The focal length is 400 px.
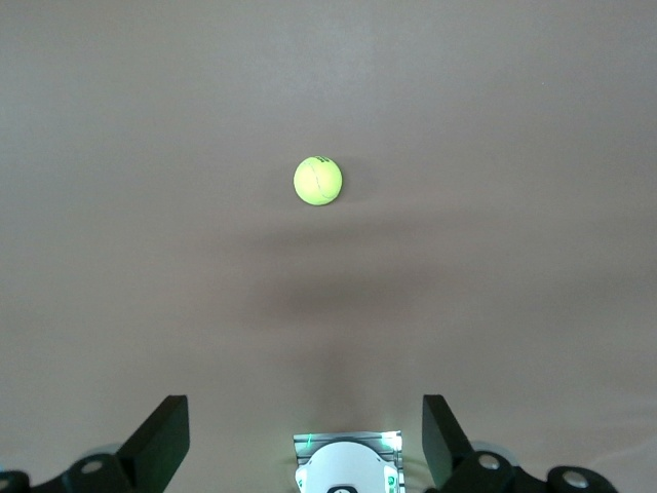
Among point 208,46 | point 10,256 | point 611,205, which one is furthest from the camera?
point 10,256

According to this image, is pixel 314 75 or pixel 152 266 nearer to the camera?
pixel 314 75

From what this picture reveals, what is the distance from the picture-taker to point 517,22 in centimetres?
50.5

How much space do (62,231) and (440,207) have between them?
0.582 meters

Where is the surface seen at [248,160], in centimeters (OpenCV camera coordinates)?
(-11.9, -13.0, 57.2)

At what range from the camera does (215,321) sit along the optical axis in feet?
2.139

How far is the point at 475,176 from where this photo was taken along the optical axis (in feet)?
1.856

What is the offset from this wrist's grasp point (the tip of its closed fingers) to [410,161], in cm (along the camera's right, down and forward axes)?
(12.1, -18.9, 39.9)

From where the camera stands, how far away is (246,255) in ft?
2.019

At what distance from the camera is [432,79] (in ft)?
1.738

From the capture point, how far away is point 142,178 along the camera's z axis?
58.5cm

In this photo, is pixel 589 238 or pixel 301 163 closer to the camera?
pixel 301 163

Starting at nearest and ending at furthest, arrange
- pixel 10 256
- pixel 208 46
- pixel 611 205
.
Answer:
pixel 208 46
pixel 611 205
pixel 10 256

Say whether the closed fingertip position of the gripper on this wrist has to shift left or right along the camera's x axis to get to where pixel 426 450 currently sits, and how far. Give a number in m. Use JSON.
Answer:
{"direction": "right", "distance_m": 0.045}

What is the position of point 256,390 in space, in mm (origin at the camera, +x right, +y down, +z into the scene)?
(-131, 243, 689)

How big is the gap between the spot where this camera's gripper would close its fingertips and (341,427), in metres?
0.598

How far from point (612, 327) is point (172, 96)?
2.463 feet

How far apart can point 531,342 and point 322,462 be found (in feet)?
1.338

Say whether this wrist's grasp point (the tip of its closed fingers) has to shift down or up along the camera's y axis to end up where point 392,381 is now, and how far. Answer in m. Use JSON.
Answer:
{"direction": "down", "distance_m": 0.159}

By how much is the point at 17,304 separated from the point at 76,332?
0.338ft

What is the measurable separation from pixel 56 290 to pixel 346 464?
1.846 feet

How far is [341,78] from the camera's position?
1.753ft

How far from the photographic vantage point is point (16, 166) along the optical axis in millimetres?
587

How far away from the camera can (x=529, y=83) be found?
0.526m

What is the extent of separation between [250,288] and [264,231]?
0.096 m

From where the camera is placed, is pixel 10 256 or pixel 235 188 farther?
pixel 10 256

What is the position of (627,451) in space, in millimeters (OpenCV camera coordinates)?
(522, 353, 697)
